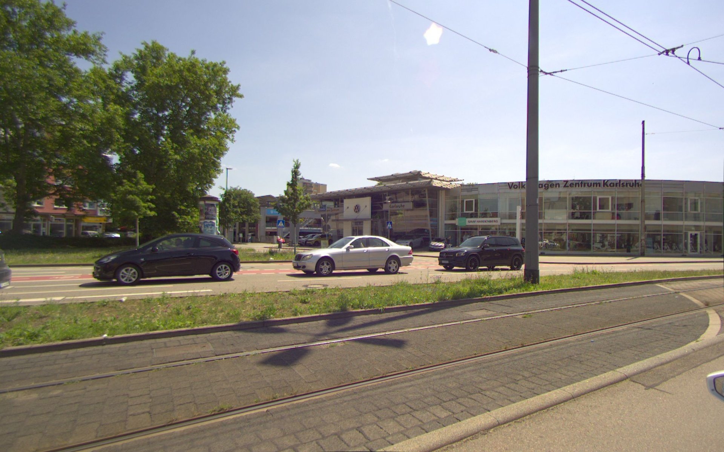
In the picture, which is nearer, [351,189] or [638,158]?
[638,158]

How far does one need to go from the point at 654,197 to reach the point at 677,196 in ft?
7.21

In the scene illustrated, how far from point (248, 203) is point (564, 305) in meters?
72.4

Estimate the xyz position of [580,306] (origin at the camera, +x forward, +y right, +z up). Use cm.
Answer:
(772, 448, -155)

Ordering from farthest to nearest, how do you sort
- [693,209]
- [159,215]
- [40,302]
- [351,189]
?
1. [351,189]
2. [693,209]
3. [159,215]
4. [40,302]

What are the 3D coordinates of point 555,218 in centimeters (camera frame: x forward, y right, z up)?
(3770, 1938, 101)

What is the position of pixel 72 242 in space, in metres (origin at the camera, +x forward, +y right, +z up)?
(32.97, -25.94, -1.12)

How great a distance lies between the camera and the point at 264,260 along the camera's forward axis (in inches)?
841

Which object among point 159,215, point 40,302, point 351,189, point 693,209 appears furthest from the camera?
point 351,189

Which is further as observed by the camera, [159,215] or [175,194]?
[175,194]

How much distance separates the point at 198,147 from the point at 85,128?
25.4 feet

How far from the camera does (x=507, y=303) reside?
7.97 metres

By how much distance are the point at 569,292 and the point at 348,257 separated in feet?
24.7

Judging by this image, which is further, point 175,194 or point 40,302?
point 175,194

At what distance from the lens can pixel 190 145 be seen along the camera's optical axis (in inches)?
1252

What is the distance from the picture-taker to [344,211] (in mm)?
51979

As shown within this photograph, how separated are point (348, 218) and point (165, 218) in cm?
2338

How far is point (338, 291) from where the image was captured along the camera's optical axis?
8179mm

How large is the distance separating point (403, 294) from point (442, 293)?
38.3 inches

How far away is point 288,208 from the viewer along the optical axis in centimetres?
2673

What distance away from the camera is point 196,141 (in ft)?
104

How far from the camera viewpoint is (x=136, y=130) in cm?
2948

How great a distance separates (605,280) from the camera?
11376mm
